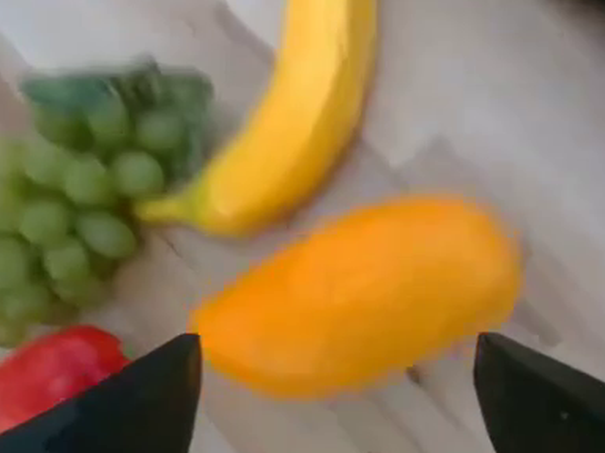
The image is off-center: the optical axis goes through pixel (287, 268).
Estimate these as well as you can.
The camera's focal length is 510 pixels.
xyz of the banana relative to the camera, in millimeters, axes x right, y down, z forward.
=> (-10, -36, 197)
